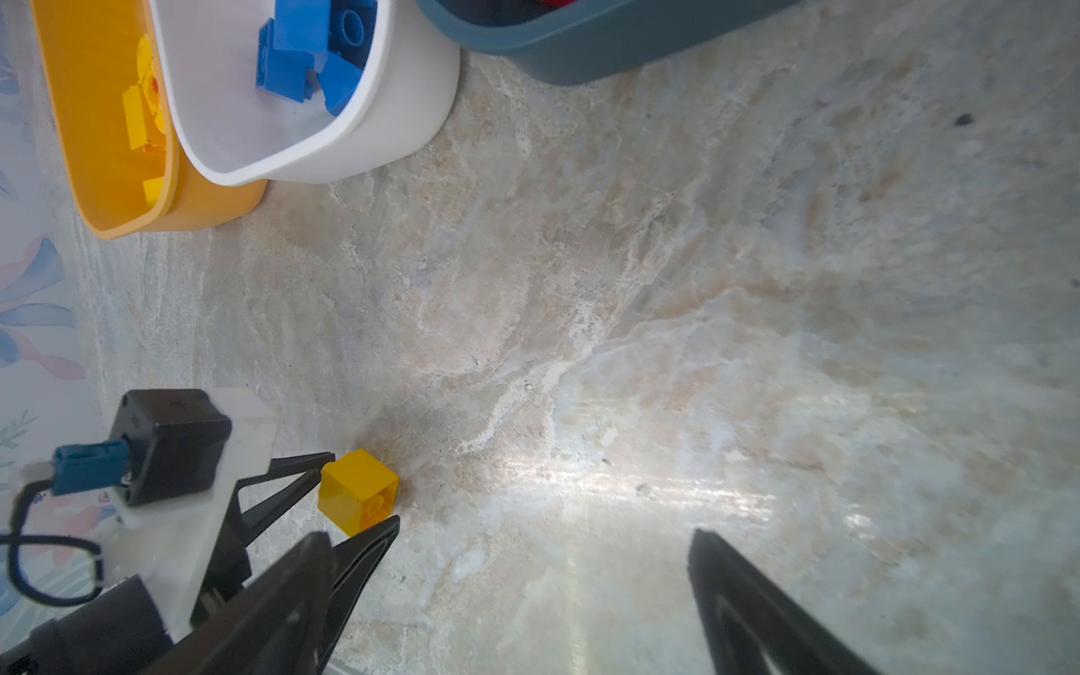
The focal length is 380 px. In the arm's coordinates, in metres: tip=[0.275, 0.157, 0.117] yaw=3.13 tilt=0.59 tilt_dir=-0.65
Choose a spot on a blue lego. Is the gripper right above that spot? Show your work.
Blue lego: pixel (283, 66)
Spot straight below the gripper: (607, 420)
Error right in the picture ≈ -0.170 m
Error up in the picture ≈ 0.172 m
Picture right, in the arm's axes = (cos(yaw), sin(yaw)) = (cos(3.13), sin(3.13)) = (-1.000, 0.012)
Picture up, in the arm's axes = (-sin(yaw), cos(yaw)) = (-0.012, -1.000)
Move = error right × picture right + error up × picture up = -0.170 × (-1.000, 0.012) + 0.172 × (-0.012, -1.000) = (0.168, -0.174) m
Target = tip + move = (0.275, 0.157) + (0.168, -0.174) = (0.443, -0.017) m
Distance to move = √(0.168² + (-0.174)²) = 0.242 m
Lined up (within 0.02 m)? 0.242 ≥ 0.02, so no
